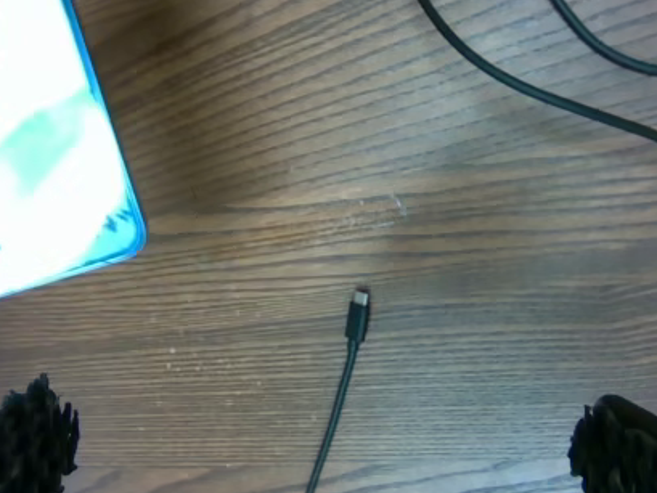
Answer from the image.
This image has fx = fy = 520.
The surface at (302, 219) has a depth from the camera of 29 cm.
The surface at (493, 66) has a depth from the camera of 25 cm.
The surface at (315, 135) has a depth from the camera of 29 cm.
